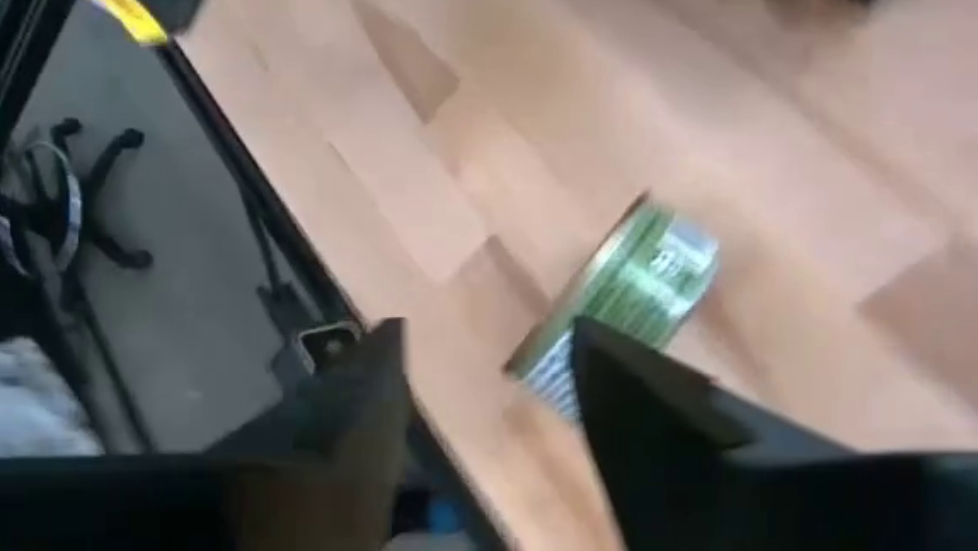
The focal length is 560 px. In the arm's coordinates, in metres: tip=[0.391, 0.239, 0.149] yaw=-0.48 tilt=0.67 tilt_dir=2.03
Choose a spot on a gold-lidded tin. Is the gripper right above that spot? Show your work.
Gold-lidded tin: at (624, 294)
Where the gripper would land: (608, 310)
Offset right in the image ≈ 0.004 m
Offset up in the image ≈ 0.005 m
Image right, in the arm's axes = (cos(yaw), sin(yaw)) = (cos(-0.48), sin(-0.48)) = (0.887, -0.462)
Image up, in the arm's axes = (-sin(yaw), cos(yaw)) = (0.462, 0.887)
Move = offset right · image right + offset up · image up = 0.004 · (0.887, -0.462) + 0.005 · (0.462, 0.887) = (0.006, 0.003) m
Target = tip + move = (0.391, 0.239) + (0.006, 0.003) = (0.397, 0.242) m
Distance to move = √(0.006² + 0.003²) = 0.007 m
Lined up (within 0.02 m)? 0.007 < 0.02, so yes
